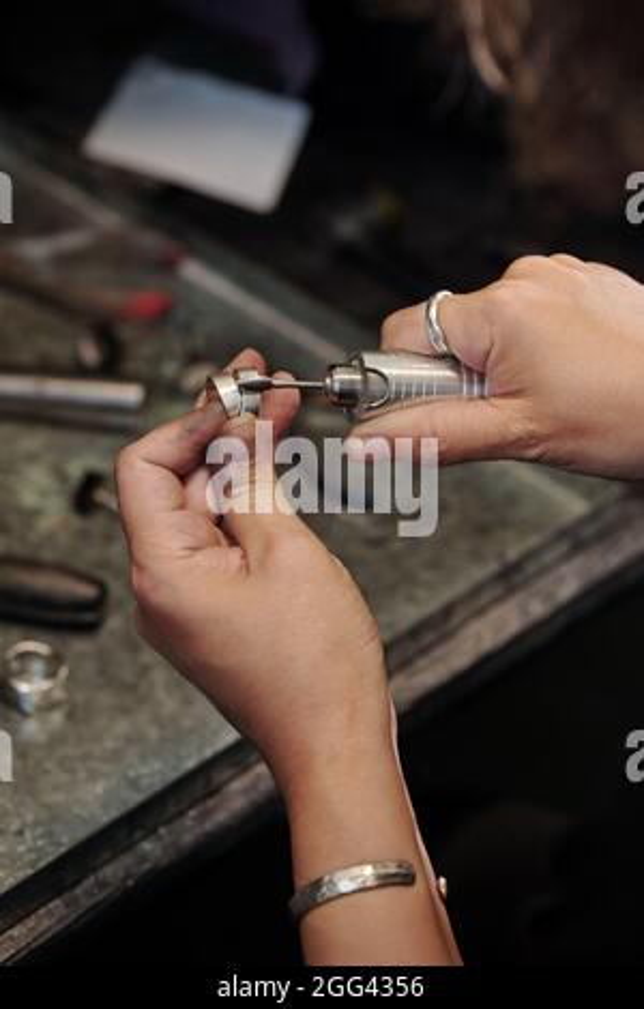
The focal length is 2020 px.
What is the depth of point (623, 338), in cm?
83.4
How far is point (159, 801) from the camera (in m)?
0.926
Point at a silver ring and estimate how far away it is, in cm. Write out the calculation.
Pixel: (434, 323)
Endpoints: (436, 293), (441, 355)
Size in pixels = √((441 − 436)² + (355 − 293)²) = 62 px
True size ≈ 2.6 cm
Depth = focal length × true size ÷ size in pixels = 2020 × 2.6 ÷ 62 = 84.7 cm
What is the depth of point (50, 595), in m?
0.984
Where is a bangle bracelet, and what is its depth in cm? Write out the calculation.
Pixel: (350, 883)
Endpoints: (288, 904), (413, 866)
Size in pixels = √((413 − 288)² + (904 − 866)²) = 131 px
True size ≈ 4.8 cm
Depth = focal length × true size ÷ size in pixels = 2020 × 4.8 ÷ 131 = 74.0 cm
